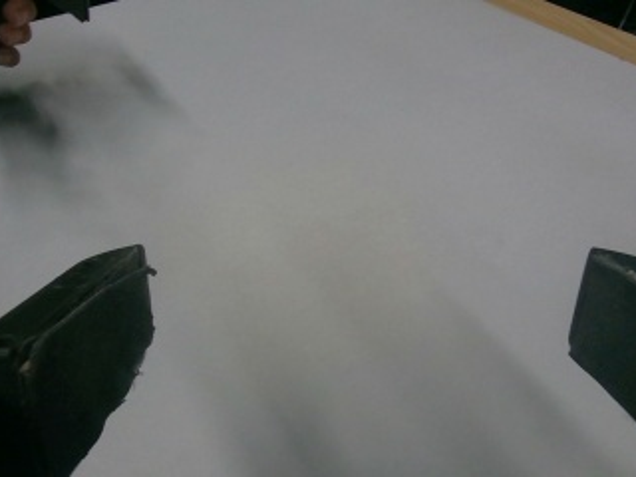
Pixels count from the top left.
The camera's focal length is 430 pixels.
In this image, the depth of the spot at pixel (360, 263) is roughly 246 mm.
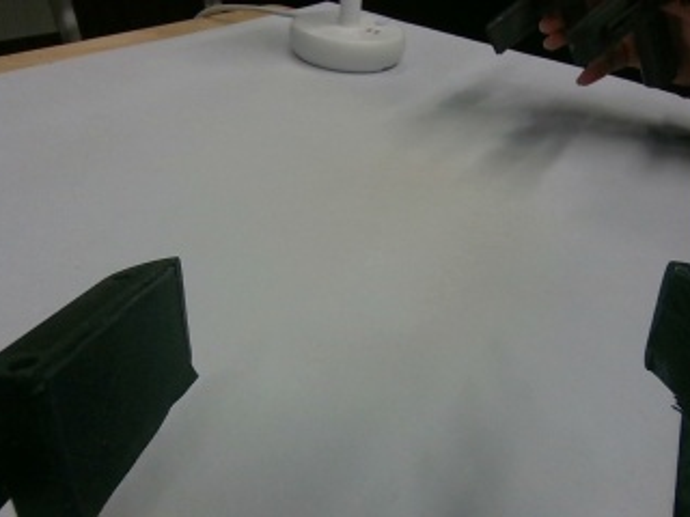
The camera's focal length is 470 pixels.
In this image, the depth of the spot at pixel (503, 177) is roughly 319 mm.
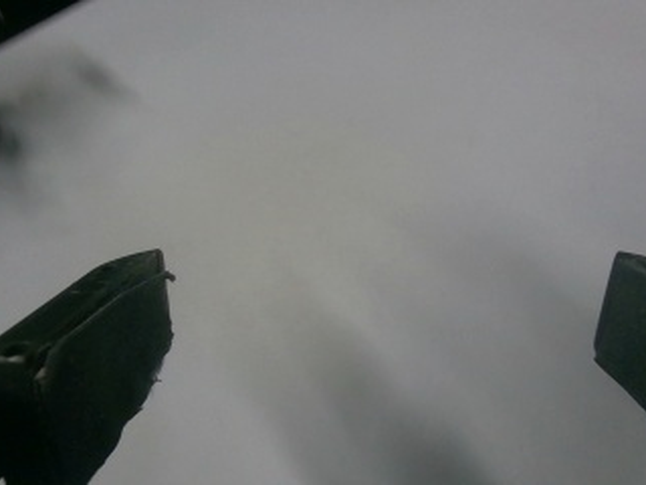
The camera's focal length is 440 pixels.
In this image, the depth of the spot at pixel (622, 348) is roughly 80 mm.
